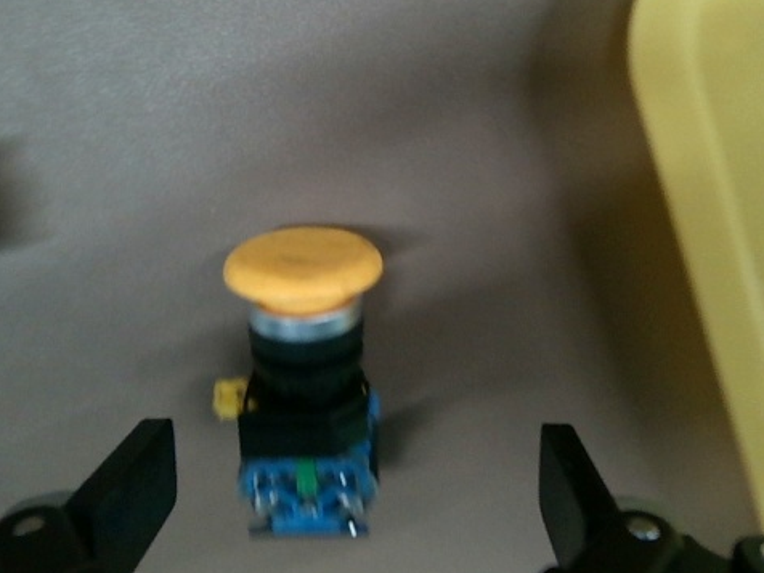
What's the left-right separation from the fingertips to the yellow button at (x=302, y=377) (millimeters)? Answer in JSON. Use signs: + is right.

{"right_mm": -14}

